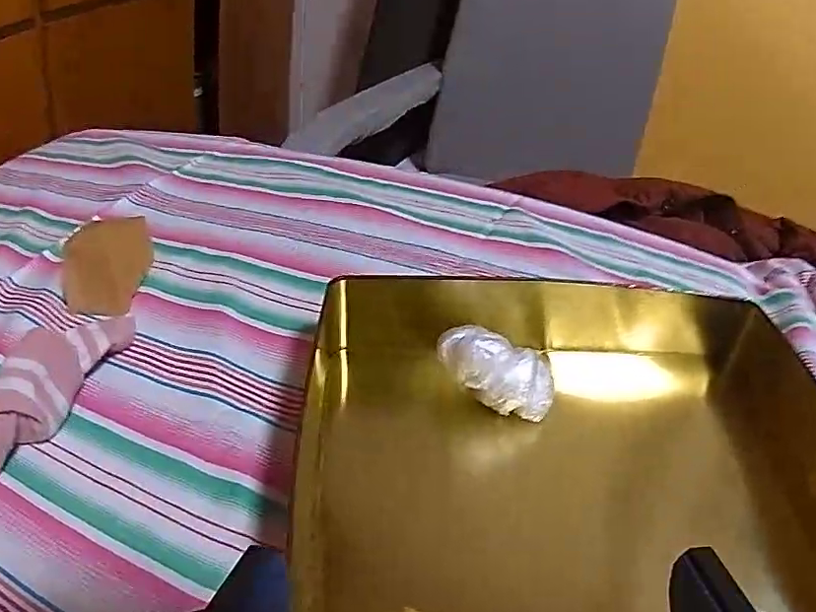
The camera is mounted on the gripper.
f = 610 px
Comparing the gold metal tray with the crumpled white plastic wad, the object at greater depth is the crumpled white plastic wad.
Measured along its longest side, the crumpled white plastic wad is about 6.6 cm.
Width-wise, the crumpled white plastic wad comes in at 3.5 cm.
The distance of the gold metal tray at (542, 566) from the pink striped sock at (37, 387) is about 26.5 cm.
